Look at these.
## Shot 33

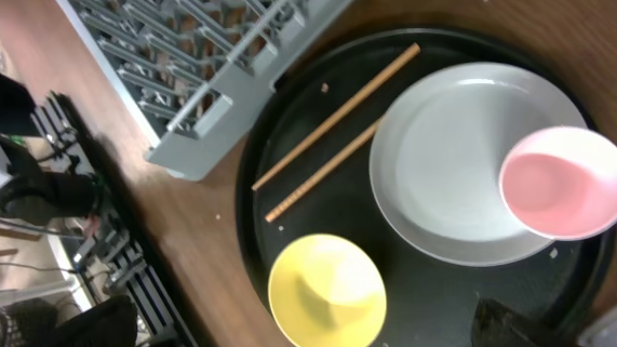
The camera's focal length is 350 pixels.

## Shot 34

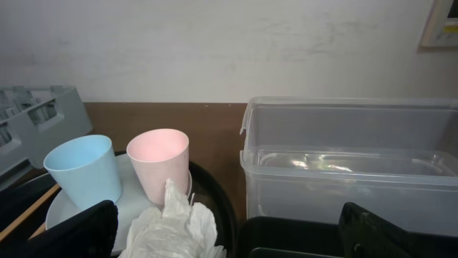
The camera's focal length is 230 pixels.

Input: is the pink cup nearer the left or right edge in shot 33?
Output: right
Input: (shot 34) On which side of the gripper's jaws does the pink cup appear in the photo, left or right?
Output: left
